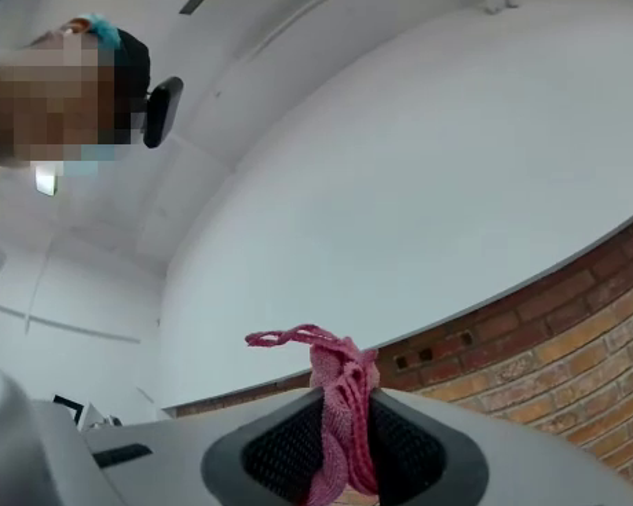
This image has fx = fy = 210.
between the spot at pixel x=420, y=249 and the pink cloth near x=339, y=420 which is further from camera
spot at pixel x=420, y=249
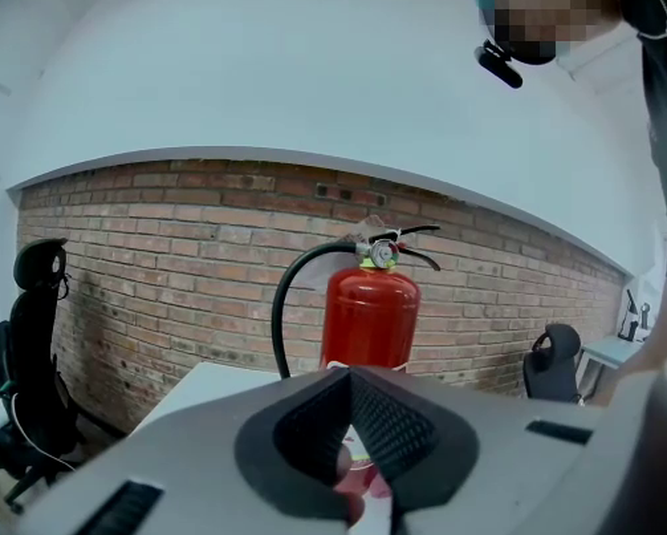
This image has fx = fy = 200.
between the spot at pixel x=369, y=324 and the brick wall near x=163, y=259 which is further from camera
brick wall near x=163, y=259
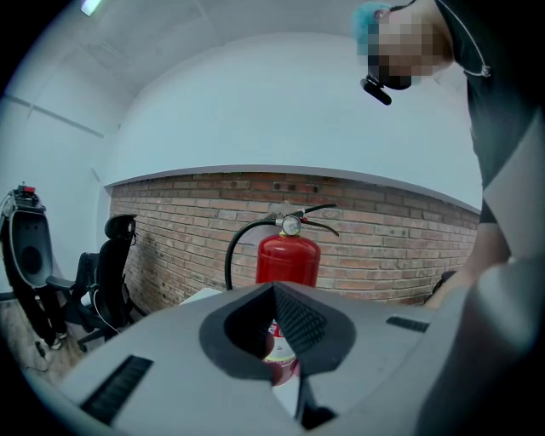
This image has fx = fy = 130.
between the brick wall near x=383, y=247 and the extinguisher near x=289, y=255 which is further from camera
brick wall
